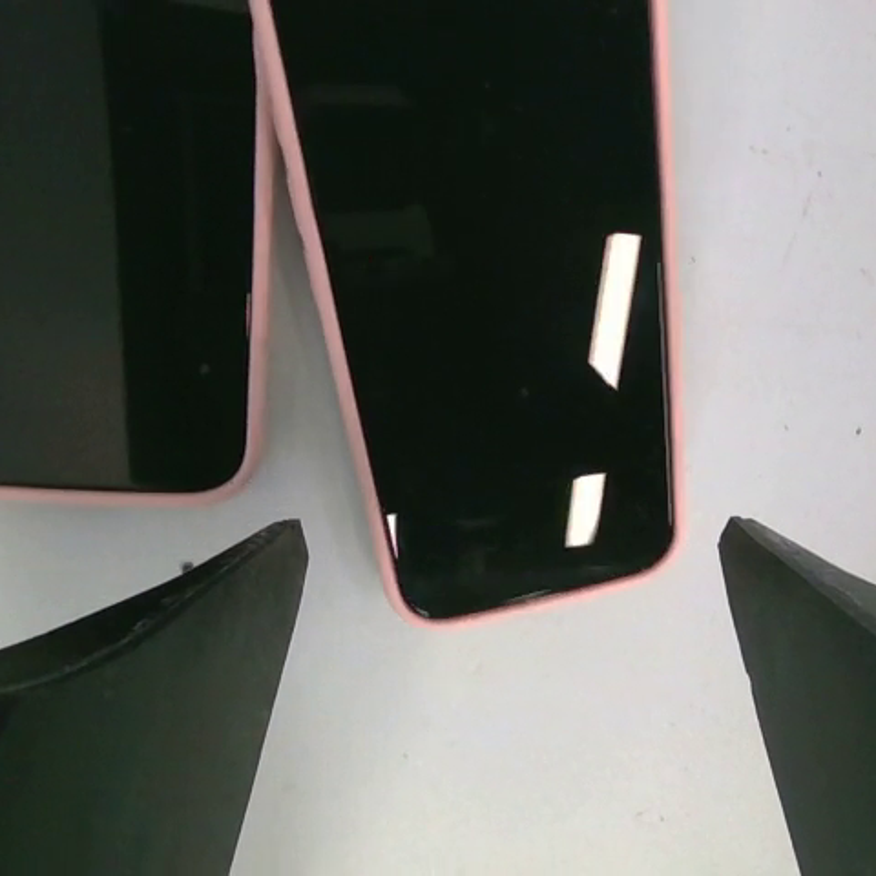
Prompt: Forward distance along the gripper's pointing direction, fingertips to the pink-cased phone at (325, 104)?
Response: 5.3 cm ahead.

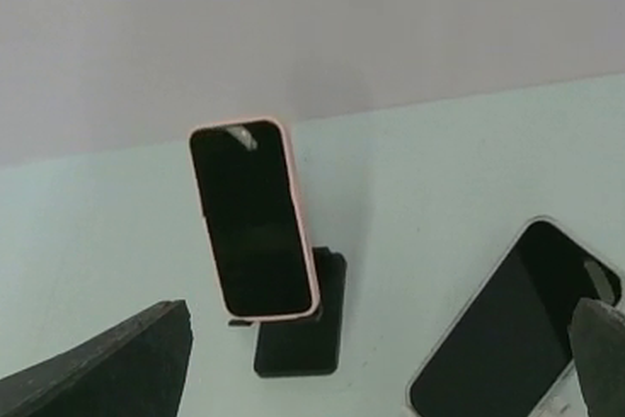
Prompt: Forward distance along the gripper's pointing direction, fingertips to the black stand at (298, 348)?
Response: 19.2 cm ahead.

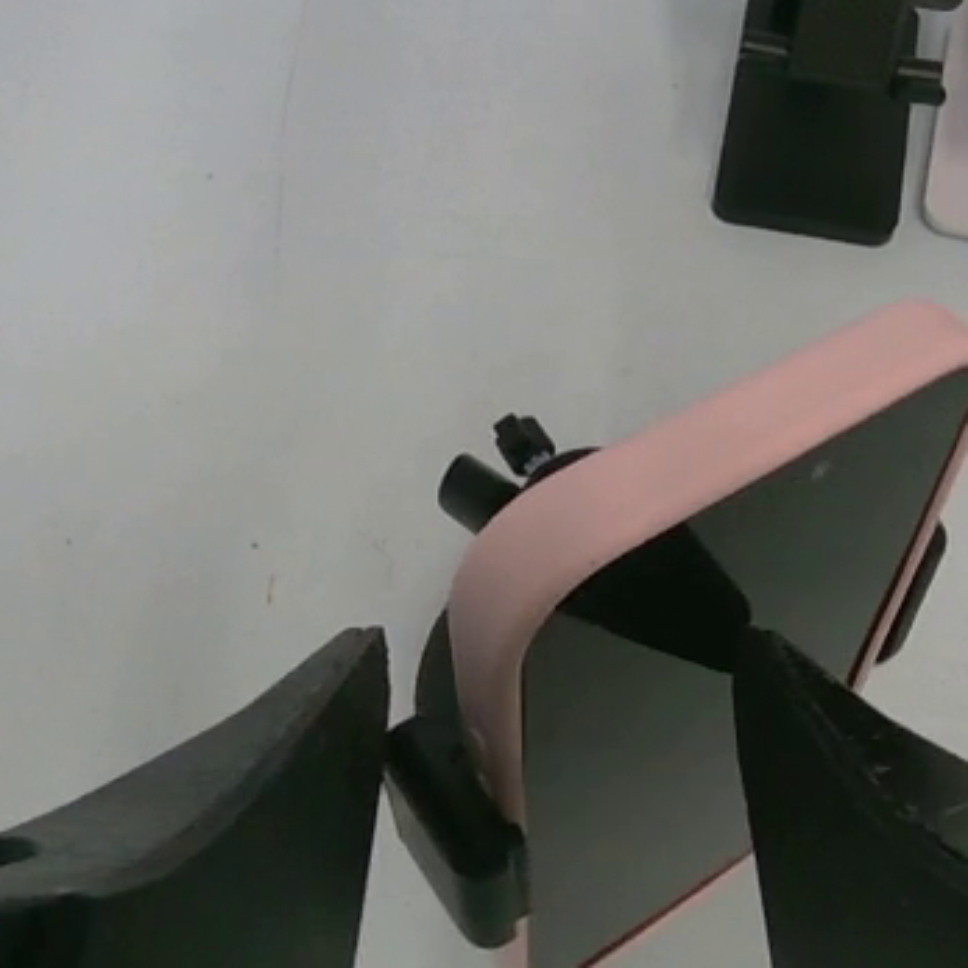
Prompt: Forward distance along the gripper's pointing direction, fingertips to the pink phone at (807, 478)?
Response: 0.9 cm ahead.

